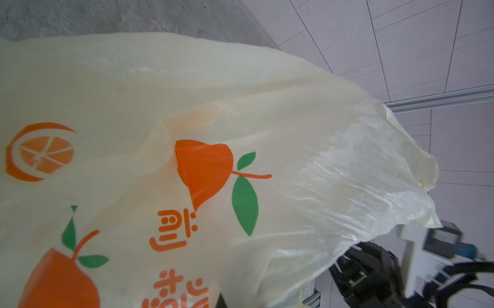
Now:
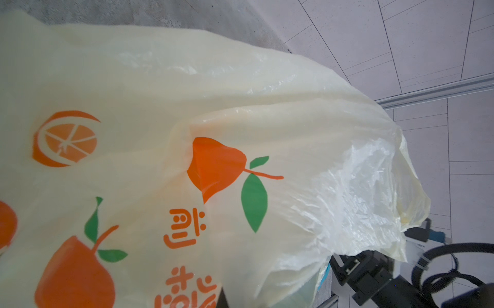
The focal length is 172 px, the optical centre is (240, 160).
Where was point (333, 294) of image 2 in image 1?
[316, 291]
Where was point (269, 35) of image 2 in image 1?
[263, 38]
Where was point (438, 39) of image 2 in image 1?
[424, 52]
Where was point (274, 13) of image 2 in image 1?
[268, 16]
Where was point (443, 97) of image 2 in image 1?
[428, 108]
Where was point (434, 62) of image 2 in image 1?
[420, 74]
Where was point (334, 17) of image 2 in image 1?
[327, 25]
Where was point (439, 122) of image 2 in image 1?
[423, 131]
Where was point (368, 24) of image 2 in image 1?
[359, 34]
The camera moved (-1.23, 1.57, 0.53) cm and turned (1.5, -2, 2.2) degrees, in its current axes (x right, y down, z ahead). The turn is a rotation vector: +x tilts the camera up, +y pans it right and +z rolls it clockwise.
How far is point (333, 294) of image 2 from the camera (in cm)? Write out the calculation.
Match in image 1: (316, 291)
Lens distortion: small, but non-square pixels can throw off triangulation
Depth: about 68.6 cm
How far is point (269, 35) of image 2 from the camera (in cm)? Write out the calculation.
Match in image 1: (263, 38)
Lens distortion: small, but non-square pixels can throw off triangulation
Depth: about 44.1 cm
